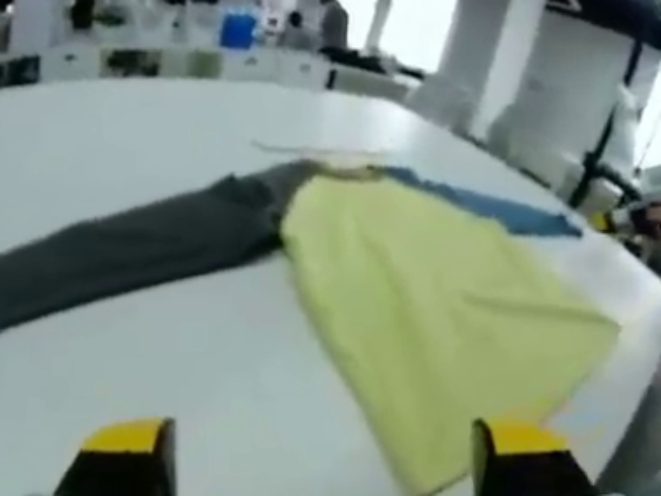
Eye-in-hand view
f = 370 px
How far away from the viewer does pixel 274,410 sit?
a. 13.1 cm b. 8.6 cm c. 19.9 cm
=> c.
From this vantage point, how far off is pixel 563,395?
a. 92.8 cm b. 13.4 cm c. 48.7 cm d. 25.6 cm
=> d.
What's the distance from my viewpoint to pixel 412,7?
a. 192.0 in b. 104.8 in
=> a.
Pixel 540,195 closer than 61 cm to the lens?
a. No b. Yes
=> a.
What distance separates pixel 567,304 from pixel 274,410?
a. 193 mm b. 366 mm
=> b.
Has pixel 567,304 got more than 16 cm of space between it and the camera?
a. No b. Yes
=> b.
